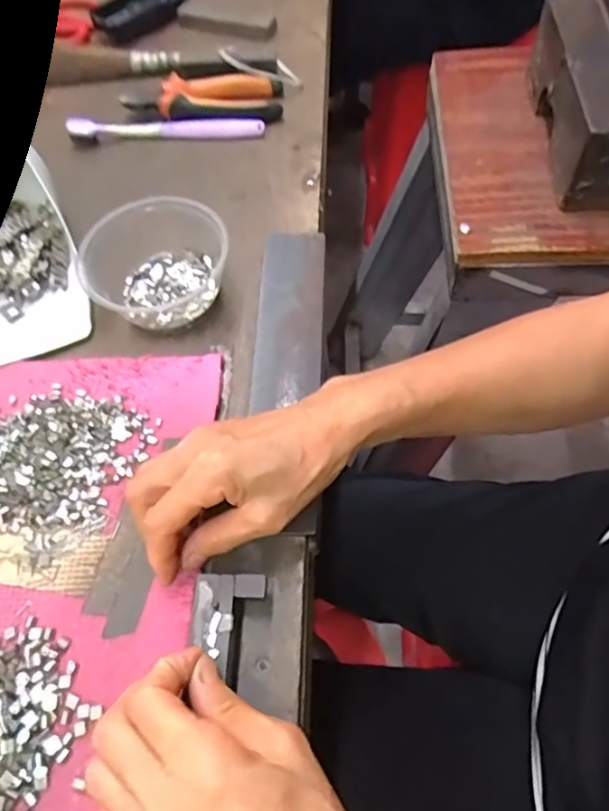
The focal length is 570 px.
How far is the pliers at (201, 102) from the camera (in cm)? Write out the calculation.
Edges: (120, 99), (282, 106)
Physical span across the line of sight: about 15.6 cm
Span in pixels = sqrt((282 - 120)^2 + (106 - 99)^2) = 162 px
Distance = focal length * physical span / span in pixels = 570 * 15.6 / 162 = 54.9 cm
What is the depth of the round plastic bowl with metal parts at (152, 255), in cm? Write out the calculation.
Edges: (76, 261), (225, 261)
Physical span across the line of sight: about 11.3 cm
Span in pixels = 225 - 76 = 149 px
Distance = focal length * physical span / span in pixels = 570 * 11.3 / 149 = 43.2 cm
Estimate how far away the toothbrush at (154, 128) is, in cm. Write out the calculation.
Edges: (66, 129), (265, 130)
Physical span across the line of sight: about 18.8 cm
Span in pixels = sqrt((265 - 66)^2 + (130 - 129)^2) = 199 px
Distance = focal length * physical span / span in pixels = 570 * 18.8 / 199 = 53.8 cm
